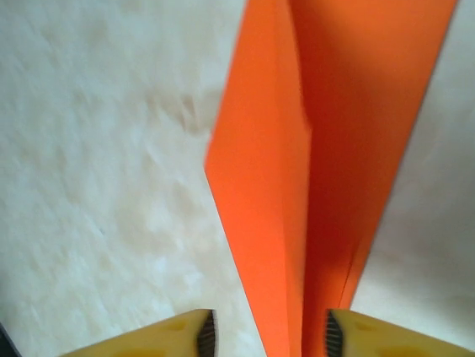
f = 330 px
(1) On which side, left or right, of the fingers is the pointed paper located at [328, 121]? Reply in plain English.
Solution: The answer is right.
(2) Along the line the hand is pointing, how far ahead of the fingertips does the pointed paper located at [328, 121] lie? Reply in plain English.
Solution: That'd be 69 mm.
(3) What's the vertical misalignment between the gripper heading and the pointed paper located at [328, 121], seen in the wrist cam? Reply in plain English.
Solution: A correction of 42 mm up.
